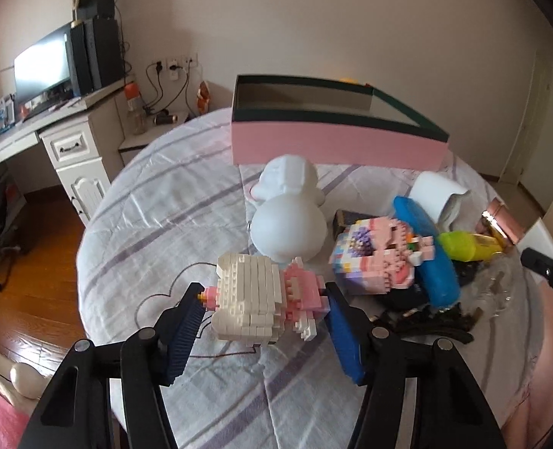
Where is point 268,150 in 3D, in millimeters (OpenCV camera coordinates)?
(-7, -74, 229)

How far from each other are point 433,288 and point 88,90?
123.1 cm

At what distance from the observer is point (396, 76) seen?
116.8 cm

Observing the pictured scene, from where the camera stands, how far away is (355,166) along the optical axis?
247 millimetres

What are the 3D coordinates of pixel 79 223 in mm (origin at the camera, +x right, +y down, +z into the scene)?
(-1187, -6, 1058)

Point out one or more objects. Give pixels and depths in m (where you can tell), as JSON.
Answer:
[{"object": "desk", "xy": [38, 136]}, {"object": "open pink box", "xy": [335, 147], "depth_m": 0.235}, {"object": "striped sheet", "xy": [175, 212], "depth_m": 0.172}]

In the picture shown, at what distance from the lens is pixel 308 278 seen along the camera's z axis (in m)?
0.10

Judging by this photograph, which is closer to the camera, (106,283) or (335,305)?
(335,305)

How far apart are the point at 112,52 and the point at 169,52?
0.31 meters

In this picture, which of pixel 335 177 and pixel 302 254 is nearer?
pixel 302 254

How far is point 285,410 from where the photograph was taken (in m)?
0.08

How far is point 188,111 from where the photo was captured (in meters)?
1.15

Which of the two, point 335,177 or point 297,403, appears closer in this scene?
point 297,403

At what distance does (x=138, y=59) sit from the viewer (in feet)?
2.83

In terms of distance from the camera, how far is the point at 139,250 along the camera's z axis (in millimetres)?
143

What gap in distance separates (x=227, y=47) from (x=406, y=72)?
3.748 feet

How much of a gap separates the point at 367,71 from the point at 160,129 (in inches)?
48.25

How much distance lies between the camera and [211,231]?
0.16m
